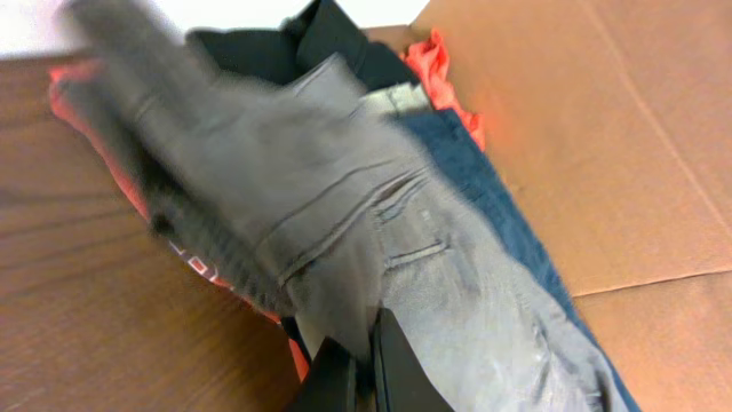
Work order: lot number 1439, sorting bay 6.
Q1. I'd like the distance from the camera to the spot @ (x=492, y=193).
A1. Approximately 0.371 meters

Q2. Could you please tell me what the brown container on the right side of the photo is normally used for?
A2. It is normally used for storing or shipping things.

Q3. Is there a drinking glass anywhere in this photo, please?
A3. No, there isn't.

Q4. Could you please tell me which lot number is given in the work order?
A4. Lot number 1439.

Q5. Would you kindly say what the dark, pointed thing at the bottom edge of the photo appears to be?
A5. It appears to be the gripper of the robot or hand-held device carrying the camera.

